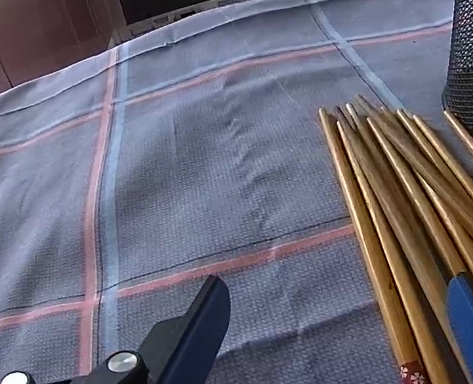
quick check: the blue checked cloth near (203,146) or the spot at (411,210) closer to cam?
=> spot at (411,210)
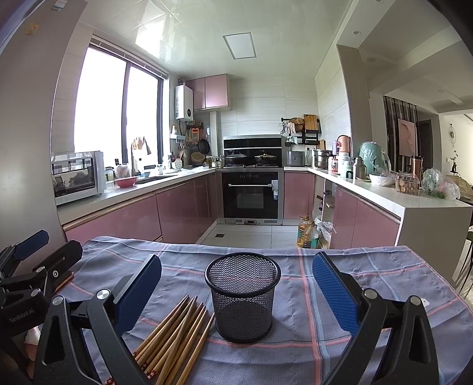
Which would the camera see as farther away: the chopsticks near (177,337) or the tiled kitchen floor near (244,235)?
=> tiled kitchen floor
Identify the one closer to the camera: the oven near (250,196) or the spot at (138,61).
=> spot at (138,61)
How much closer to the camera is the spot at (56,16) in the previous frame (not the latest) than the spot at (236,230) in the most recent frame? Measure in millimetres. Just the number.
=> 1006
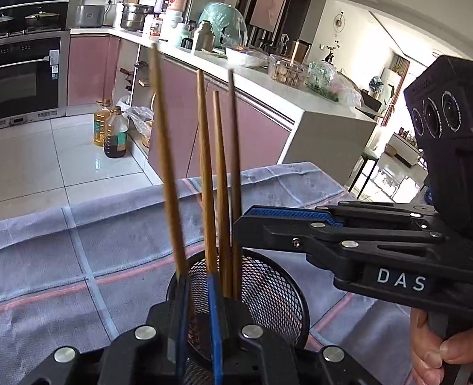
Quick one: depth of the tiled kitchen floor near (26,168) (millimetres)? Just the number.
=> 1264
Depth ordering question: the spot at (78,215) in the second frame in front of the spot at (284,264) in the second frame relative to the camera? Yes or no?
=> No
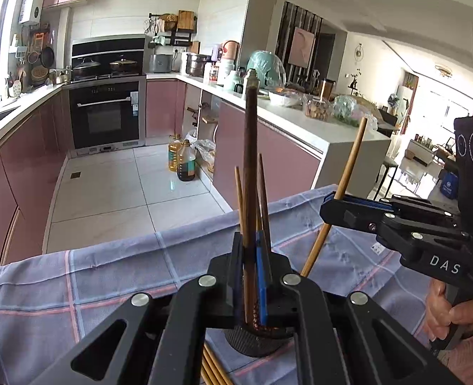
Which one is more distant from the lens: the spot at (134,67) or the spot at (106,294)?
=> spot at (134,67)
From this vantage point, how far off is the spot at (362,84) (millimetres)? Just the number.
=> 4074
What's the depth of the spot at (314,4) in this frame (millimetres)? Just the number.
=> 2395
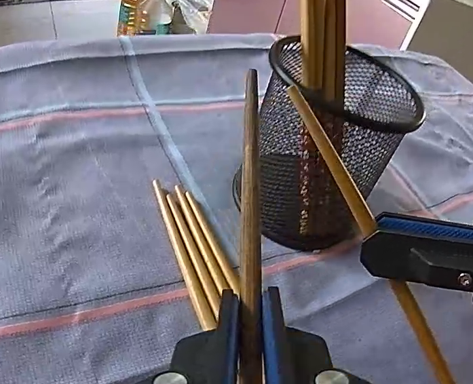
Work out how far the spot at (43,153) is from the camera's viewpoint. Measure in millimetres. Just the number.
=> 246
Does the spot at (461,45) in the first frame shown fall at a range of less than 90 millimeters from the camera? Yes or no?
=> No
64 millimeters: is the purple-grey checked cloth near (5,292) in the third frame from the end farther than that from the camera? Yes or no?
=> Yes
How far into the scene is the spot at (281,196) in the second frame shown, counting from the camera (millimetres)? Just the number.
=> 2416
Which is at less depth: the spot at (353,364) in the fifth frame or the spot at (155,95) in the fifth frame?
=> spot at (353,364) in the fifth frame
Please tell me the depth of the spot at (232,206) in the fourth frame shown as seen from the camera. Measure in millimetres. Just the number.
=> 1424
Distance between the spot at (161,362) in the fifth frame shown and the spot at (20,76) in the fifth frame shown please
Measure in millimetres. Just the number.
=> 241
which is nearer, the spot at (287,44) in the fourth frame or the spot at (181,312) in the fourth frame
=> spot at (181,312) in the fourth frame
